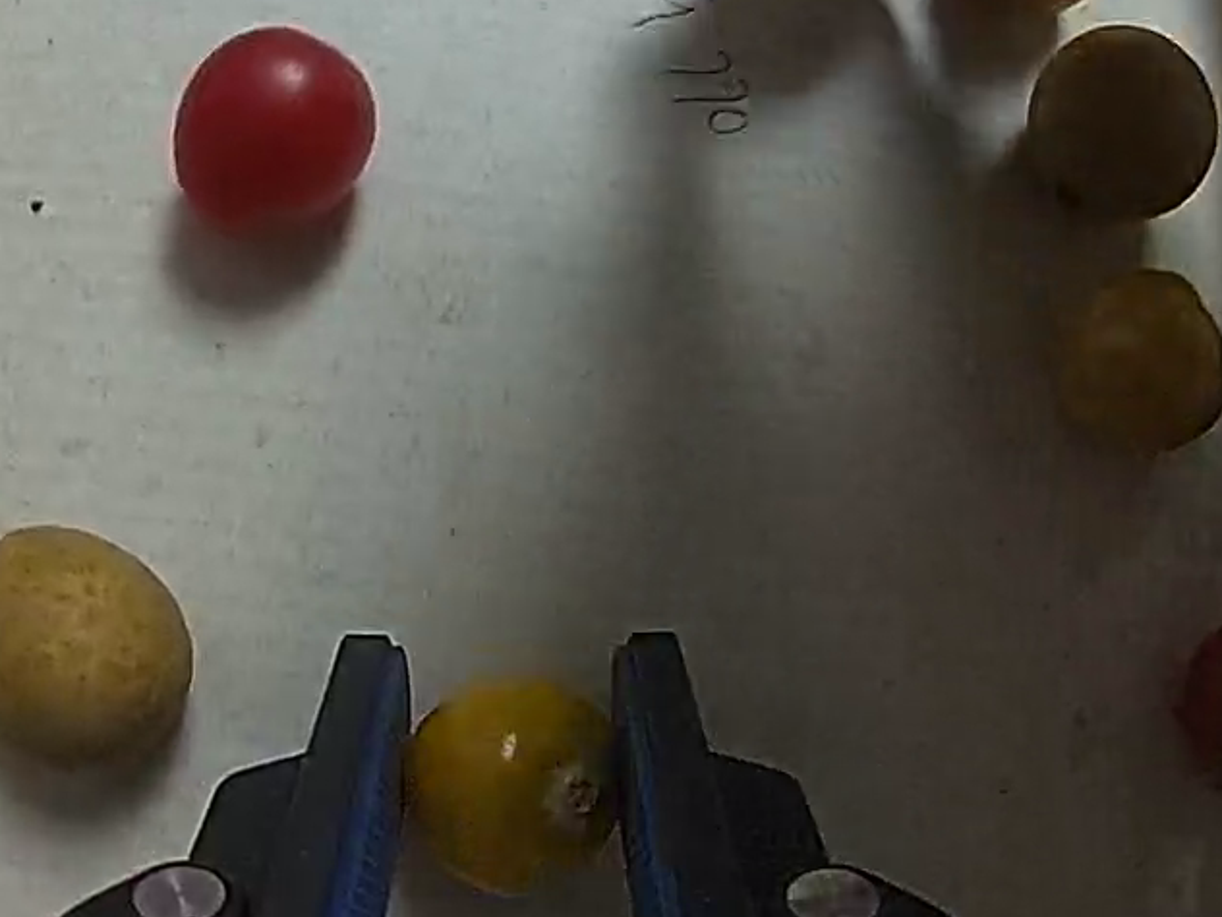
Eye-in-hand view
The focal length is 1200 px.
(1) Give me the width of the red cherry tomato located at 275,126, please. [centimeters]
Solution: 2.2
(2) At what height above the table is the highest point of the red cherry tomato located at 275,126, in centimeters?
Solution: 2.0
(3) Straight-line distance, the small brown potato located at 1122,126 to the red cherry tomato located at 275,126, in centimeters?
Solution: 9.9
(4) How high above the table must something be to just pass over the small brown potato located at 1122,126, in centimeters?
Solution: 2.2
